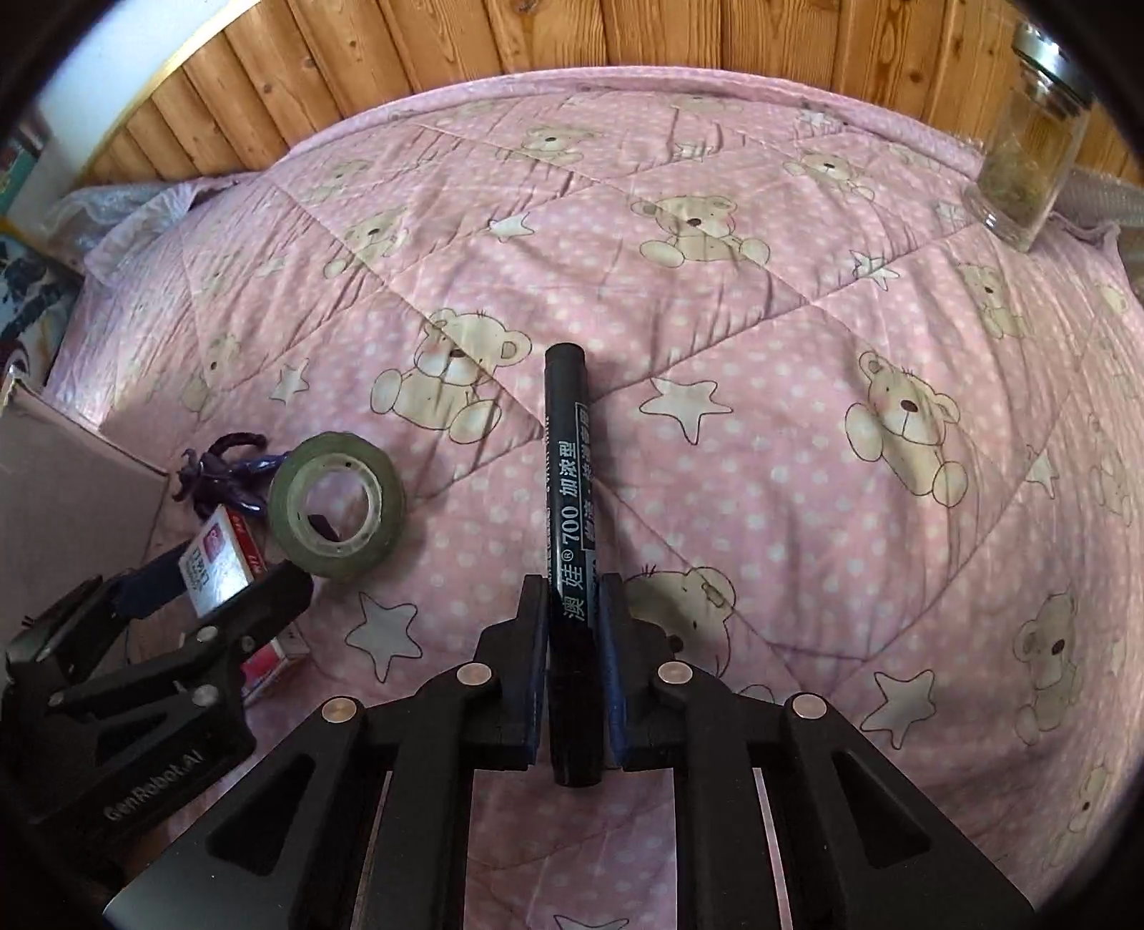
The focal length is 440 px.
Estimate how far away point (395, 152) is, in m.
0.257
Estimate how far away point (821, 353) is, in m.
0.139
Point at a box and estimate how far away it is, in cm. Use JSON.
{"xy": [220, 560], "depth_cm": 12.7}
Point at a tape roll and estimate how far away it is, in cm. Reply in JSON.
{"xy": [323, 453], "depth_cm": 13.1}
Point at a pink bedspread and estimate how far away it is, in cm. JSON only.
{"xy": [867, 424], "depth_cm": 12.7}
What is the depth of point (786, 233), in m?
0.166
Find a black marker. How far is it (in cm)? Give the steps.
Pixel: (573, 663)
Edge pixels: (549, 565), (595, 564)
Apparent size = √((595 - 549)² + (565 - 564)²) = 46 px
True size ≈ 1.2 cm
Depth = focal length × true size / apparent size = 440 × 1.2 / 46 = 11.5 cm
